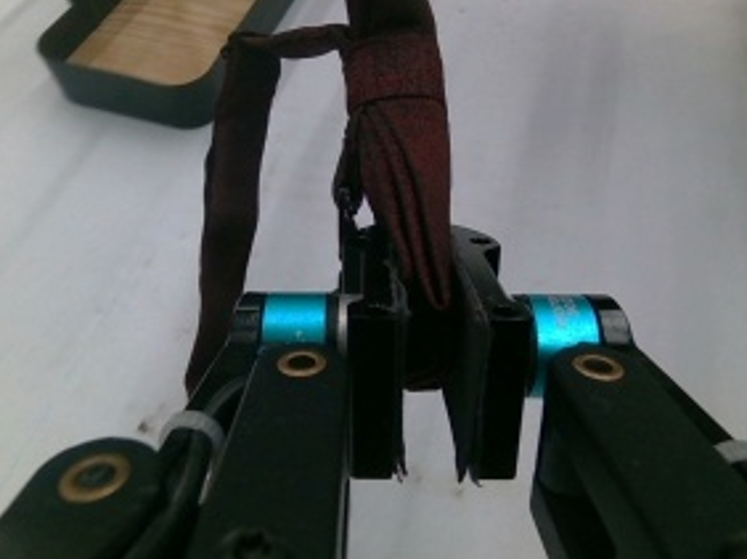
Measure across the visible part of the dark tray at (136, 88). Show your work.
Physical size ~ 12.1 cm
Edge pixels: (49, 27), (274, 27)
Size in the image = 274 - 49 = 225 px
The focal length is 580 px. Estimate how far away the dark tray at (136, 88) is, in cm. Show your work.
Depth = focal length * physical size / size in the image = 580 * 12.1 / 225 = 31.2 cm
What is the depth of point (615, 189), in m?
0.28
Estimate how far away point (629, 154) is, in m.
0.30
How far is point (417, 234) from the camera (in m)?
0.10
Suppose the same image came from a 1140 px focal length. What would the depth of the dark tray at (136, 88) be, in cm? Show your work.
Depth = focal length * physical size / size in the image = 1140 * 12.1 / 225 = 61.3 cm
